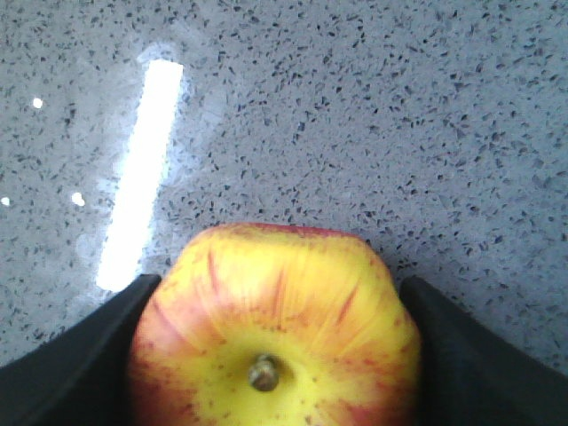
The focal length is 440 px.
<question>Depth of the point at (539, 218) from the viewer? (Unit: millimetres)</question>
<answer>149</answer>
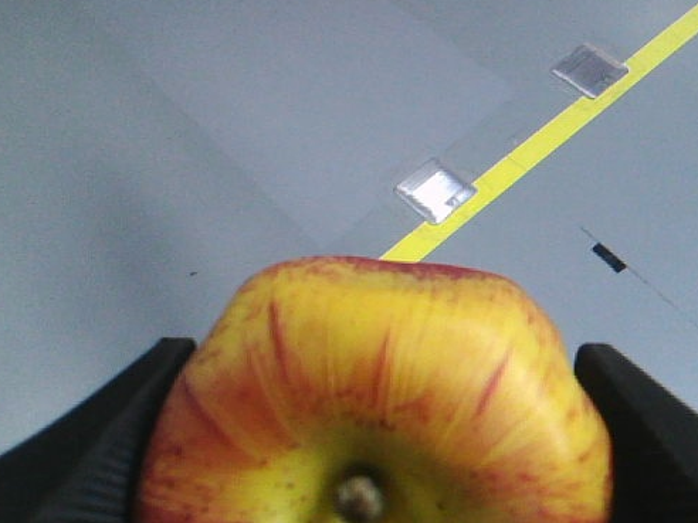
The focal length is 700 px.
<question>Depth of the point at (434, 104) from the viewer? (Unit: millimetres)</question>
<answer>1443</answer>
